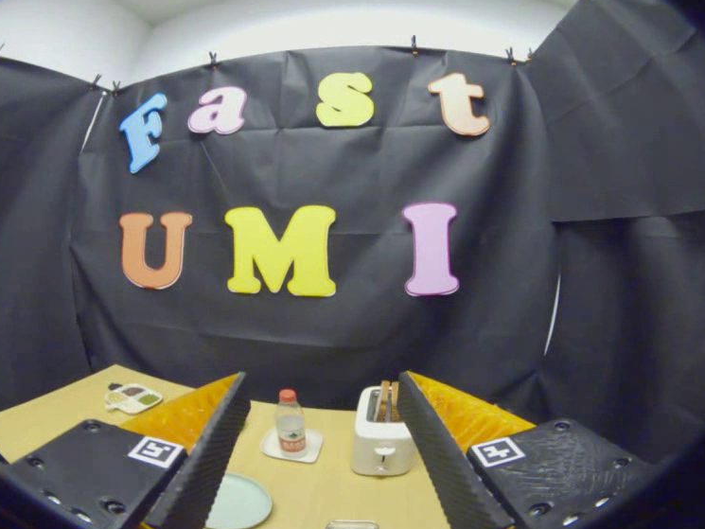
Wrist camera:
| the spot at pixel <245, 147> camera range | 905 mm |
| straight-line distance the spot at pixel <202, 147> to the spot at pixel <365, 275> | 769 mm |
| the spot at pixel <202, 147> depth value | 915 mm |
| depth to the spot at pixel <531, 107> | 812 mm |
